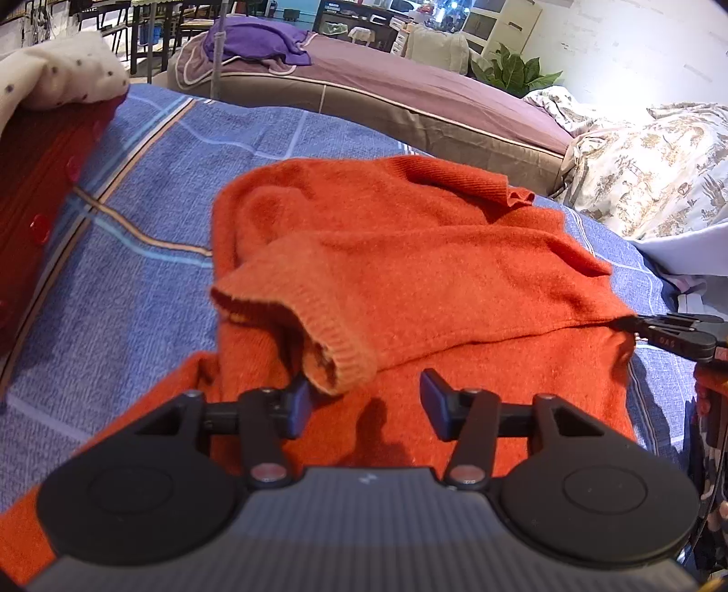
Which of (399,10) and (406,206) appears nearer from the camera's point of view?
(406,206)

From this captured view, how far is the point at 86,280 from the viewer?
0.17 m

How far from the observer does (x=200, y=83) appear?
576mm

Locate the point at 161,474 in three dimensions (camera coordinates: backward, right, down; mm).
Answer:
(-53, -42, 35)

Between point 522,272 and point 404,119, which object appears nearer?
point 522,272

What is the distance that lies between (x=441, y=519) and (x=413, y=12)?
4.63 m

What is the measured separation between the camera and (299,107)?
65.0cm

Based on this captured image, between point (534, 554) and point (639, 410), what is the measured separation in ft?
1.26

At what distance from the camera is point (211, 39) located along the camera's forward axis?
578 mm

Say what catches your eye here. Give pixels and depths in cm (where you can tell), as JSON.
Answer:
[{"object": "cuff", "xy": [337, 355]}, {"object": "blue bed cover", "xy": [150, 181], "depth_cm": 23.7}]

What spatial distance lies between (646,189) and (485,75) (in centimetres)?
151.7

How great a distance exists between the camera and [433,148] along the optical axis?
78.3 cm

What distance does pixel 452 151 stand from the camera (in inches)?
31.35

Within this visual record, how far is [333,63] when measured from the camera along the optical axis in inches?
26.43

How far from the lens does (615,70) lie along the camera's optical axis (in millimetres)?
1104

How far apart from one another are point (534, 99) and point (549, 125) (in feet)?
1.54

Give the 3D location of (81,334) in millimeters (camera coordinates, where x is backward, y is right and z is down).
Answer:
(-156, -180, 20)

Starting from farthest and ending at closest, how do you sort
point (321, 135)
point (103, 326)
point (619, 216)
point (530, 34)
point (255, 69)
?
1. point (530, 34)
2. point (619, 216)
3. point (255, 69)
4. point (321, 135)
5. point (103, 326)
